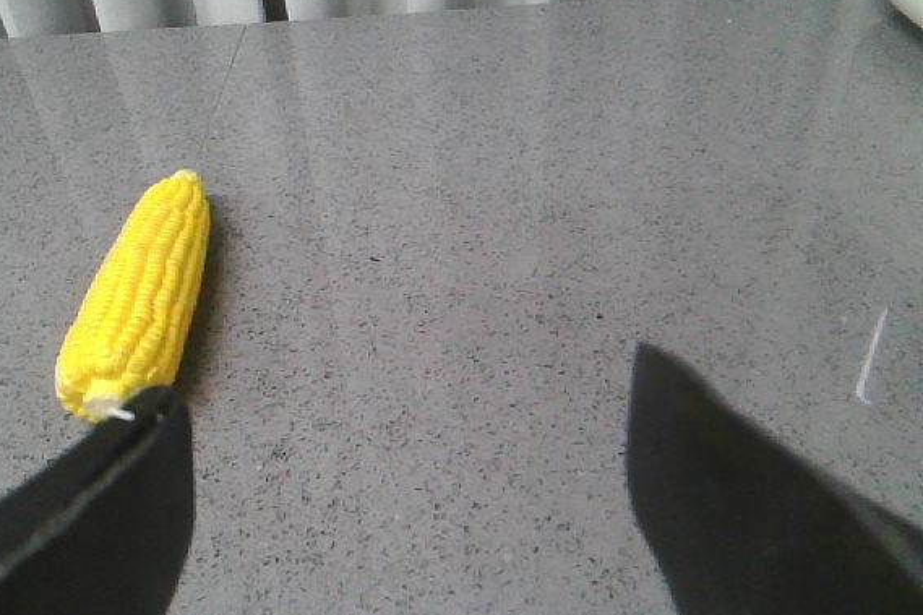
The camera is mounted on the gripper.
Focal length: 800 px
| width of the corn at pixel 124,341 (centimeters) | 5 |
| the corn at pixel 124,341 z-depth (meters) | 0.34 |
